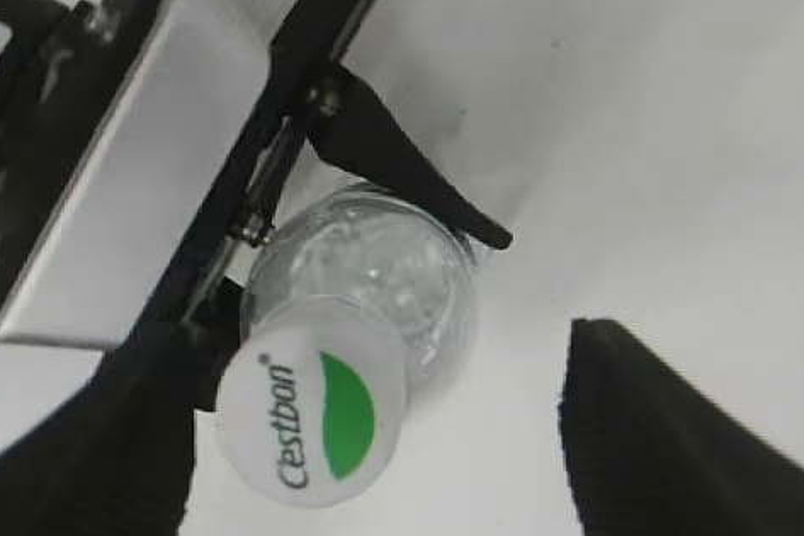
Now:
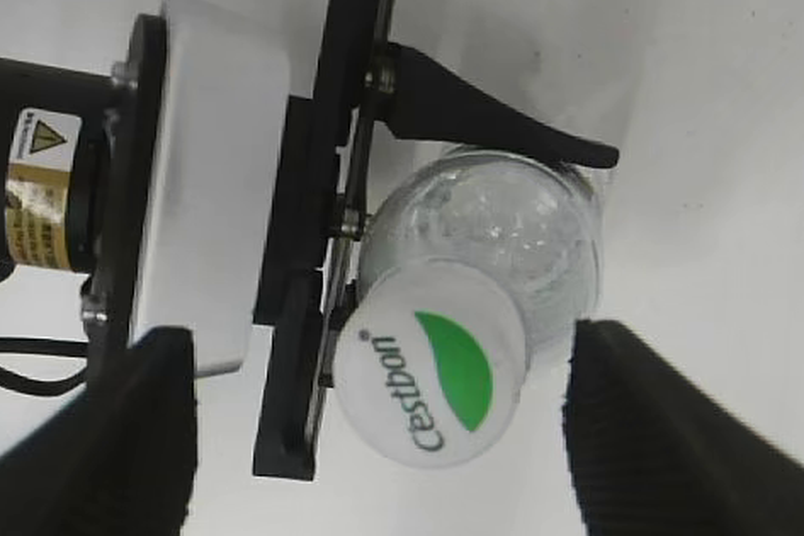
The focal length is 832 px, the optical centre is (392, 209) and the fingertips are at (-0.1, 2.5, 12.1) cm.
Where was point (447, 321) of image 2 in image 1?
[347, 368]
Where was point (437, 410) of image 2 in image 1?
[311, 451]
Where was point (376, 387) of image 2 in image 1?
[259, 412]
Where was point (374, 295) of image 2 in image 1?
[277, 319]
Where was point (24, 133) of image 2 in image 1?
out of view
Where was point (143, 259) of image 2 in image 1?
[57, 215]
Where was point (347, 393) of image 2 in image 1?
[226, 411]
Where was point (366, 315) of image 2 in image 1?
[269, 340]
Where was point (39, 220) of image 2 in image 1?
out of view
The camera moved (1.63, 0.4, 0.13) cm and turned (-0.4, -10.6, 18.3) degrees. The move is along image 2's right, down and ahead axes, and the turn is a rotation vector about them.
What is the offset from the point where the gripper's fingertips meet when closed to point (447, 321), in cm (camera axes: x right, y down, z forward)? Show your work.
Match in image 1: (347, 368)
Lens distortion: small
With the camera's turn undone = (347, 368) rotated by (0.4, 10.6, -18.3) degrees = (551, 346)
Disparity in x = 551 - 447 = 104 px
Pixels from centre = 551 - 392 = 159 px
Depth = (focal length · move right - pixels from centre · move ahead) / disparity = (832 · 1.63 - 159 · 0.13) / 104 = (1356.16 - 20.67) / 104 = 1335.49 / 104 = 12.8 cm
Right of the camera = (x - centre x) · depth / focal length = (447 - 392) · 12.8 / 832 = 0.8 cm
Down from the camera = (y - centre y) · depth / focal length = (321 - 209) · 12.8 / 832 = 1.7 cm
Offset = (right, down, depth) - fingertips = (0.8, 1.7, 12.8) - (-0.1, 2.5, 12.1) = (0.9, -0.8, 0.7) cm
Would closing now pinch that exact spot? maybe
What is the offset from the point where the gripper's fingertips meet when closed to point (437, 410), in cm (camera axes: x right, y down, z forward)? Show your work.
Match in image 1: (311, 451)
Lens distortion: small
With the camera's turn undone = (311, 451) rotated by (0.4, 10.6, -18.3) degrees = (543, 435)
Disparity in x = 543 - 437 = 106 px
Pixels from centre = 543 - 392 = 151 px
Depth = (focal length · move right - pixels from centre · move ahead) / disparity = (832 · 1.63 - 151 · 0.13) / 106 = (1356.16 - 19.63) / 106 = 1336.53 / 106 = 12.6 cm
Right of the camera = (x - centre x) · depth / focal length = (437 - 392) · 12.6 / 832 = 0.7 cm
Down from the camera = (y - centre y) · depth / focal length = (410 - 209) · 12.6 / 832 = 3.0 cm
Offset = (right, down, depth) - fingertips = (0.7, 3.0, 12.6) - (-0.1, 2.5, 12.1) = (0.8, 0.5, 0.5) cm
Would closing now pinch that exact spot? yes
